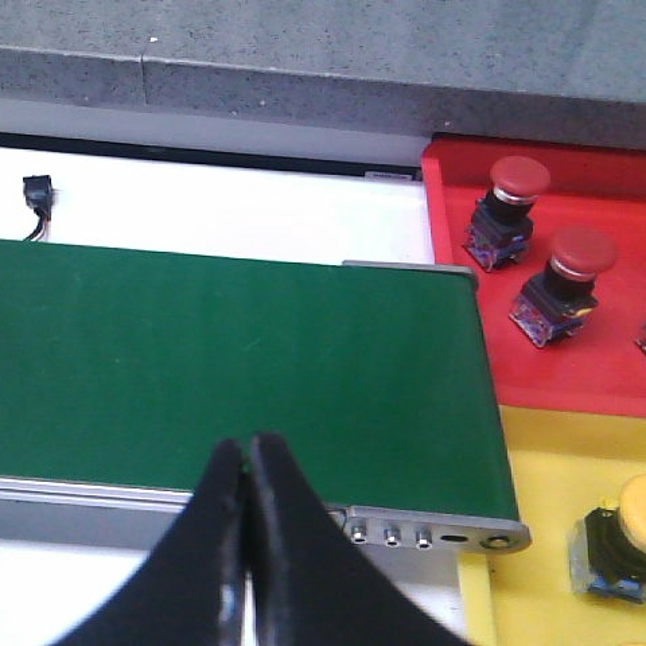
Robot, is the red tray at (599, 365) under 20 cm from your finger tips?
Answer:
No
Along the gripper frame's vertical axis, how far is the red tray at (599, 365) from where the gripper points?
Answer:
Down by 11.3 cm
